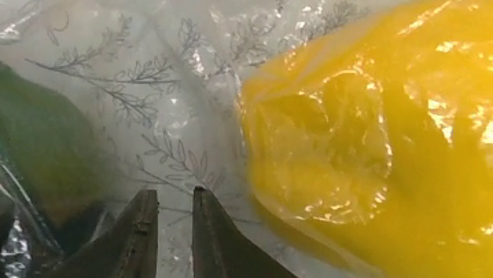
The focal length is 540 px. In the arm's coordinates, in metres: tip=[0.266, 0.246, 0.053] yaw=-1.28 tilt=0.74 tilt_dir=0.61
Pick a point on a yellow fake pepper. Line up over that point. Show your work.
Yellow fake pepper: at (433, 143)
Going straight down, the gripper lands at: (207, 168)
Gap right in the image ≈ 0.061 m
Gap up in the image ≈ 0.025 m
Image right, in the arm's axes = (cos(yaw), sin(yaw)) = (cos(-1.28), sin(-1.28)) = (0.287, -0.958)
Image up, in the arm's axes = (-sin(yaw), cos(yaw)) = (0.958, 0.287)
Move = gap right * image right + gap up * image up = 0.061 * (0.287, -0.958) + 0.025 * (0.958, 0.287) = (0.041, -0.051) m
New position = tip + move = (0.266, 0.246) + (0.041, -0.051) = (0.307, 0.195) m
Length of the move = sqrt(0.041^2 + (-0.051)^2) = 0.065 m
Lined up before the move (within 0.02 m)? 0.065 >= 0.02, so no
